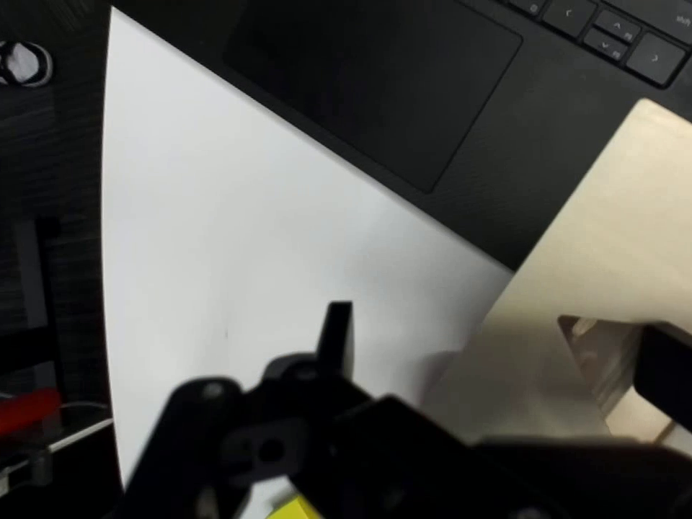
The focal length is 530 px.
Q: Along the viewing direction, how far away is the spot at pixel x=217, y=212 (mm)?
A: Roughly 338 mm.
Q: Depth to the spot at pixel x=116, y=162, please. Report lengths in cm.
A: Its depth is about 36.7 cm.
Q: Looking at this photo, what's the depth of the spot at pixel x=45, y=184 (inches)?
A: It's about 60.0 in away.
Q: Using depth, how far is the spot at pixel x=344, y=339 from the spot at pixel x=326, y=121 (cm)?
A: Straight line: 19.4 cm.
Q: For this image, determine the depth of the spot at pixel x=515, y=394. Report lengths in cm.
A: 16.1 cm, roughly.
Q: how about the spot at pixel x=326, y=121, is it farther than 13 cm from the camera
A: Yes.
